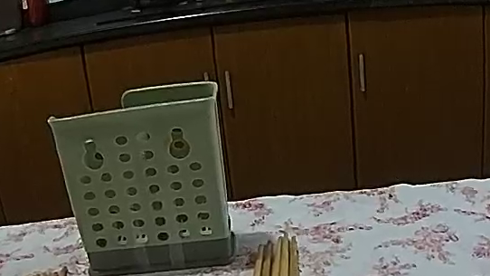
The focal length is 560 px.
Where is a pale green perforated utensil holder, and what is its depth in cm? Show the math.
Location: (149, 195)
Edge pixels: (131, 91), (153, 271)
Size in the image = √((153 − 131)² + (271 − 91)²) = 181 px
Actual size ≈ 15.3 cm
Depth = focal length × actual size ÷ size in the image = 560 × 15.3 ÷ 181 = 47.3 cm
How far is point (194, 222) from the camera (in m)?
0.45
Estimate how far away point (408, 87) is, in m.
1.54
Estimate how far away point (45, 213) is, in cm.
163.9
